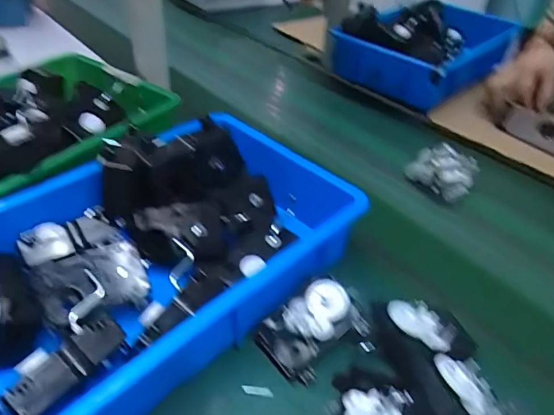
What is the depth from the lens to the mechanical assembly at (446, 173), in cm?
69.7
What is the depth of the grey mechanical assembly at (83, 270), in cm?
45.7
